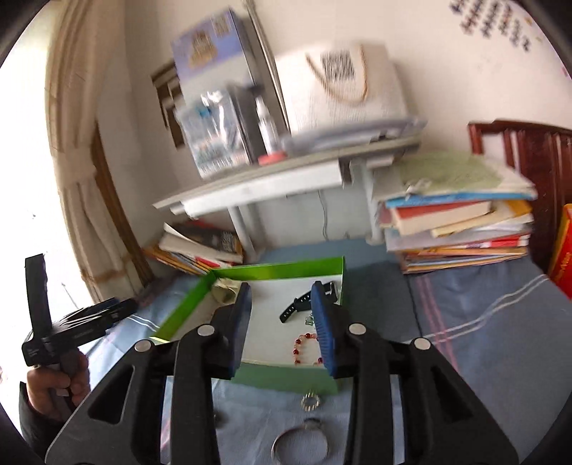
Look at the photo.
> Depth estimate for point (397, 93), please.
Approximately 32.2 centimeters.
> I'm trying to figure out if point (230, 401) or point (211, 109) is closer to the camera. Which?
Closer: point (230, 401)
> is point (374, 231) further away than 90 centimeters from cam
Yes or no?
No.
